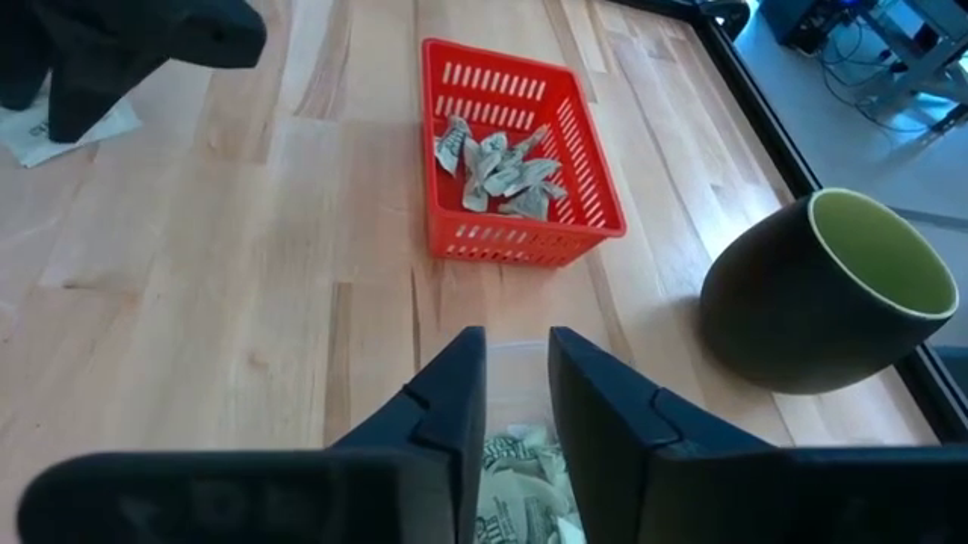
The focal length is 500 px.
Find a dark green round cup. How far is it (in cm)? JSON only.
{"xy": [832, 289], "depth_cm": 23.7}
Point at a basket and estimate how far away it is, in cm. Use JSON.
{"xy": [511, 92], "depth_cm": 35.8}
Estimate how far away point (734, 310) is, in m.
0.28
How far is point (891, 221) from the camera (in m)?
0.28
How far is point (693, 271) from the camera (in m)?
0.36
